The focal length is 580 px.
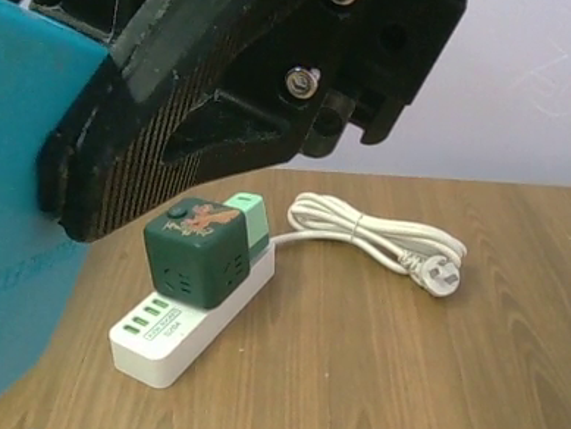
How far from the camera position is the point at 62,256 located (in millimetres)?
77

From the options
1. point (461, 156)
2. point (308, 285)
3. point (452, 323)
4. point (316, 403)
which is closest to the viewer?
point (316, 403)

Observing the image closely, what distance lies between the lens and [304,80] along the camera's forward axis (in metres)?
0.118

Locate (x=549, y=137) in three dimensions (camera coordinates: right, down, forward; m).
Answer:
(0.328, -0.096, 0.697)

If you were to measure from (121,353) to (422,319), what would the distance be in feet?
0.781

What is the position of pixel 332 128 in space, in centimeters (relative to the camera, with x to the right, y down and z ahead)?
(1.2, -2.0, 14.0)

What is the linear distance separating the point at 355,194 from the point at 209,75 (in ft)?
1.821

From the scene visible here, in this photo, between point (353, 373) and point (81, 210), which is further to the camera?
point (353, 373)

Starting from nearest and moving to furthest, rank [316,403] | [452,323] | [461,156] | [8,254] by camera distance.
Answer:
[8,254] → [316,403] → [452,323] → [461,156]

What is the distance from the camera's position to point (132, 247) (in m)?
0.531

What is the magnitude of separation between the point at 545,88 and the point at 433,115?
0.437 ft

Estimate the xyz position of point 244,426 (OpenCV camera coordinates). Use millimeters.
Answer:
(-27, 142, 377)

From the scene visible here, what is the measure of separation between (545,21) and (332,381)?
464 millimetres

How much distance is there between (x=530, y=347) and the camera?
0.446 m

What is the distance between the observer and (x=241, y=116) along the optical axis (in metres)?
0.120

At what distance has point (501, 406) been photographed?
397 mm

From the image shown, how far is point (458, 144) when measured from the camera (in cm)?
70.6

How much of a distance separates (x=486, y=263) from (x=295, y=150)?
0.448 m

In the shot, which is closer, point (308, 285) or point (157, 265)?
point (157, 265)

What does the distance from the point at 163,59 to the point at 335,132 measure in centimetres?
7.4

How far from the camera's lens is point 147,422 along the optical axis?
0.378 m

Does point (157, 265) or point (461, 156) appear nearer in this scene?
point (157, 265)

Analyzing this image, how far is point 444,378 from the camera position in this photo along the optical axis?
41.7cm
